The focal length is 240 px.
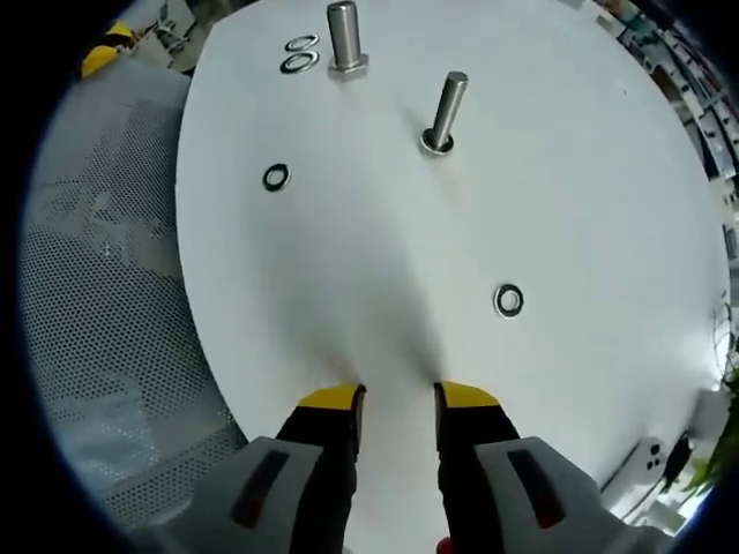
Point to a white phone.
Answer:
[652, 462]

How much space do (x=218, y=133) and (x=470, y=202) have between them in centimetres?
20.1

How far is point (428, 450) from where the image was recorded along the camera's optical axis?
121 mm

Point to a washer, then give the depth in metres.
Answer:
(508, 301), 0.127 metres

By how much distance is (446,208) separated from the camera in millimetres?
132

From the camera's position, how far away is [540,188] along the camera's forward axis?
0.436 ft

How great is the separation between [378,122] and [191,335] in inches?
7.88

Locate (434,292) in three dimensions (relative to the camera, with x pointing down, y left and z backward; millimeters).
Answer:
(8, -26, -128)

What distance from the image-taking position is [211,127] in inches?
5.53

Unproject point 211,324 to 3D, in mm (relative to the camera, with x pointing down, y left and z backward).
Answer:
(31, 113, -127)

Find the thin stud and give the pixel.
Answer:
[443, 110]

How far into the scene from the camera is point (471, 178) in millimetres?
133

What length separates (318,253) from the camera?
0.130 metres

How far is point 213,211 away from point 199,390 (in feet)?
0.436

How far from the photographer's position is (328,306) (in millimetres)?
128

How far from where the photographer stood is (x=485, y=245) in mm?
130

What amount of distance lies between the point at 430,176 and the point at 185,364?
0.216 metres
